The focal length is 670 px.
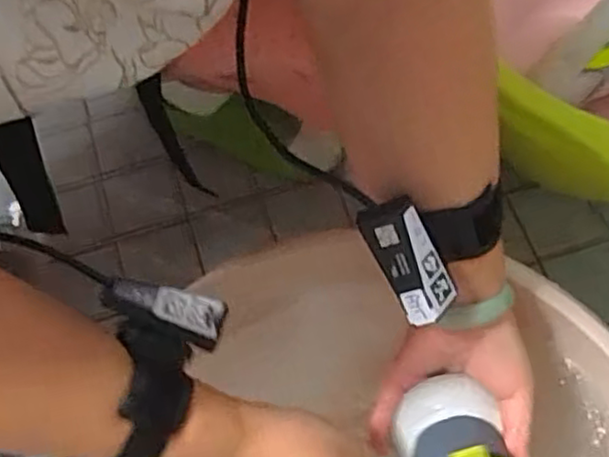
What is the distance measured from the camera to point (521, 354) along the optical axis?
42.5 cm

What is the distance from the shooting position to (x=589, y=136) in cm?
53.1

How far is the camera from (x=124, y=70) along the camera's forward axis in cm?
33.8

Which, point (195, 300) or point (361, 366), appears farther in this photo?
point (361, 366)

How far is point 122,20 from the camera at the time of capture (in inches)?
12.79

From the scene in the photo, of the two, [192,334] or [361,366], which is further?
[361,366]

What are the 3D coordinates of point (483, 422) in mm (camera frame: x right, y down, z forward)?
(119, 130, 436)

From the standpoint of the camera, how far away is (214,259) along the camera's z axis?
67.9 centimetres

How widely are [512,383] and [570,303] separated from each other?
0.080 meters

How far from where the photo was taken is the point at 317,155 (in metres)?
0.709

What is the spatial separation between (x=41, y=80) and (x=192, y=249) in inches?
16.00

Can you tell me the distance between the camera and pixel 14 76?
0.880ft

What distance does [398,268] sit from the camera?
0.368m

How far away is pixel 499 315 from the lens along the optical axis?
0.424m

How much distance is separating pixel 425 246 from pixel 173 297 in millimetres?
143

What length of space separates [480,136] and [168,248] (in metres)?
0.393

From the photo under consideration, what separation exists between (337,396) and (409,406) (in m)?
0.061

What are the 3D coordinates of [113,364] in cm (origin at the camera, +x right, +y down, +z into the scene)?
(-9.7, 7.0, 33.3)

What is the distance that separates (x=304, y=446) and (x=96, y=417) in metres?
0.123

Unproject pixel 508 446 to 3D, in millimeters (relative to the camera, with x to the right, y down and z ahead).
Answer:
(133, 143, 425)
